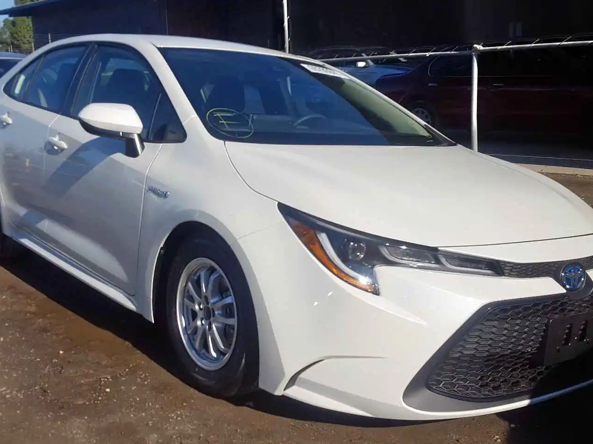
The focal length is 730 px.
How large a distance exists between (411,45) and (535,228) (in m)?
17.4

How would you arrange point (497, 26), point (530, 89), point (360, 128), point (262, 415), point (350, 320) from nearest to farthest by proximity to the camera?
point (350, 320) → point (262, 415) → point (360, 128) → point (530, 89) → point (497, 26)

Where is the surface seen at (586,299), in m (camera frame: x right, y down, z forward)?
(1.12, 0.30, 2.83)

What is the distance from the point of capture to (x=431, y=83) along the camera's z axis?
39.9ft

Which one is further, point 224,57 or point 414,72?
point 414,72

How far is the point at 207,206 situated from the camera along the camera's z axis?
3017 millimetres

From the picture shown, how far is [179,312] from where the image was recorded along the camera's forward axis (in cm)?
331

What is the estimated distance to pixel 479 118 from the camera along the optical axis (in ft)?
38.9

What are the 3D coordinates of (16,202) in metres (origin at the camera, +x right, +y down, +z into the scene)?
(-1.77, -0.12, 4.59)

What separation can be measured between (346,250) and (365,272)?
4.2 inches

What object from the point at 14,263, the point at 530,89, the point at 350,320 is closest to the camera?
the point at 350,320

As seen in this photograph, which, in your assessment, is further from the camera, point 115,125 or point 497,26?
point 497,26

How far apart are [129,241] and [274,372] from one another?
1.10 meters

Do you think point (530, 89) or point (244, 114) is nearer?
point (244, 114)

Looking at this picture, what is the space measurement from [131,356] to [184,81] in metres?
1.40

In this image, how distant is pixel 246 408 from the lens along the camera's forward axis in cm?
315

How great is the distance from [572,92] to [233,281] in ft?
30.0

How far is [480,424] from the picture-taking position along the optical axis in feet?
10.2

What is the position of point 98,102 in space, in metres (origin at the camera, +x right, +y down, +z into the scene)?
(-1.06, -0.64, 3.91)

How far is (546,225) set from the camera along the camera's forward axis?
9.75 feet

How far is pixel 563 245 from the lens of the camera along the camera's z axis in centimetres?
290

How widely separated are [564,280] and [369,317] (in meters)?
0.80

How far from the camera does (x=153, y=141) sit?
3.48 m
